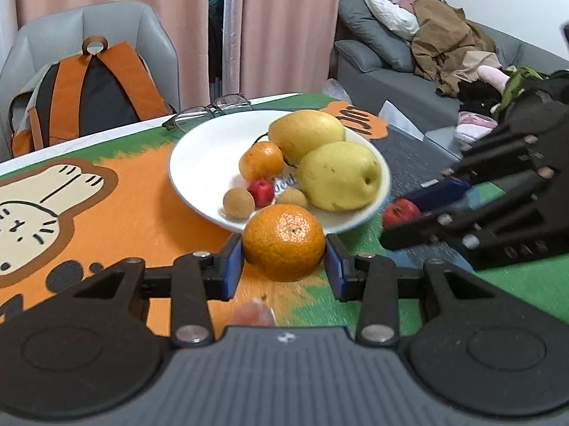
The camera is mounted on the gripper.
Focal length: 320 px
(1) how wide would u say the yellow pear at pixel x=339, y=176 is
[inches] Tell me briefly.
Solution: 2.7 inches
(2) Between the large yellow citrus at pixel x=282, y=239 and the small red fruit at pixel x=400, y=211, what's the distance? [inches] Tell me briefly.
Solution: Roughly 3.6 inches.
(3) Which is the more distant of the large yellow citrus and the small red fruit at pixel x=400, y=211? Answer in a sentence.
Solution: The small red fruit is deeper.
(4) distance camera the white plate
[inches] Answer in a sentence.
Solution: It's 12.0 inches away.
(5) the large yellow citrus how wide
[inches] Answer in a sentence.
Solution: I'd estimate 1.5 inches.
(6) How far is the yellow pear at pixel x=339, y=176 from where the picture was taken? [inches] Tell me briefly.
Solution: Looks like 9.6 inches.
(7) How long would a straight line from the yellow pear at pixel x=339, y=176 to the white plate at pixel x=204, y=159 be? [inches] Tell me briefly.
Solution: Just about 5.4 inches.
